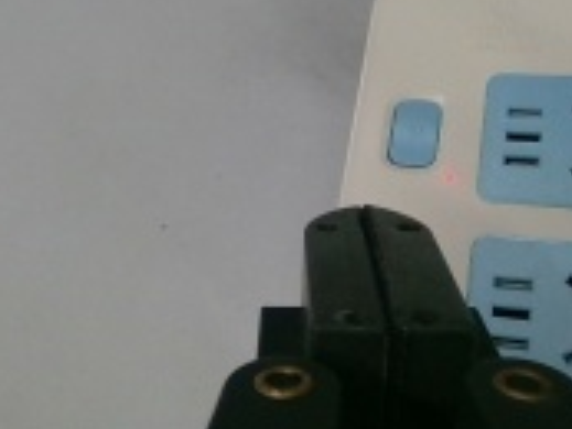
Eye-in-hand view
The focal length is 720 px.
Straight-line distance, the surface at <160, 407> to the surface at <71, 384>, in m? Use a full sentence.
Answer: The distance of the surface at <160, 407> from the surface at <71, 384> is about 0.028m.
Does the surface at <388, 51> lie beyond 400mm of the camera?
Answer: Nope.
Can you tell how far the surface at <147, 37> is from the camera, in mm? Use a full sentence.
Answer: The surface at <147, 37> is at a depth of 241mm.
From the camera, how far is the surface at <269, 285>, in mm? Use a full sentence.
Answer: Measured from the camera, the surface at <269, 285> is 195mm away.
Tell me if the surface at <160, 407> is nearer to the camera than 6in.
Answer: Nope.
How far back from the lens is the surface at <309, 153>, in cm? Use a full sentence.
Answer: Seen from the camera, the surface at <309, 153> lies at a depth of 20.8cm.
